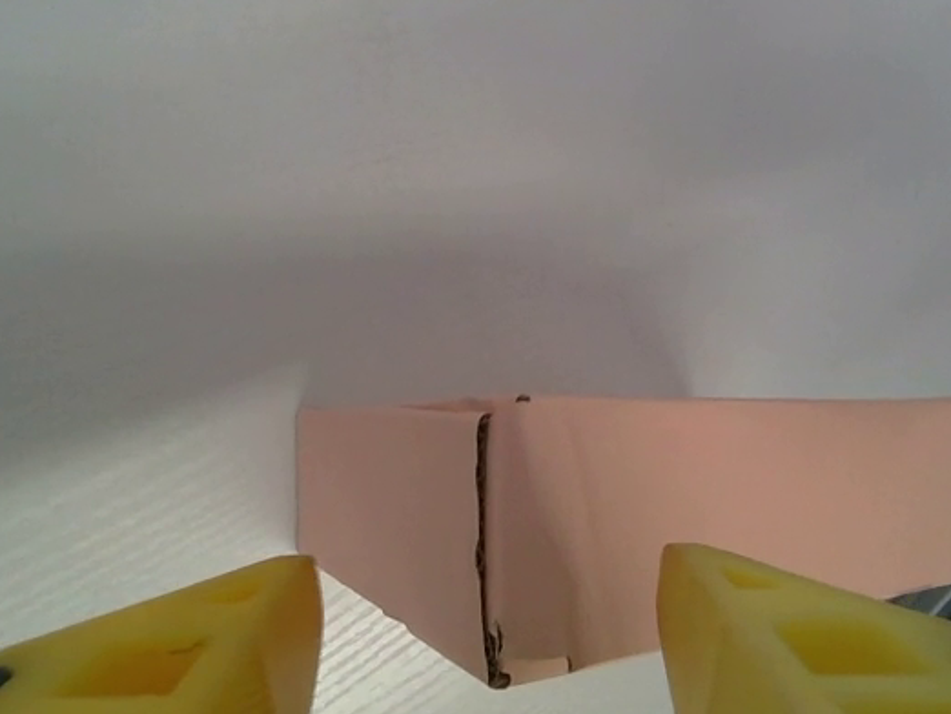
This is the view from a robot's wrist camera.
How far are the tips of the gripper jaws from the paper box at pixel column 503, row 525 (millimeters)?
It measures 9 mm.
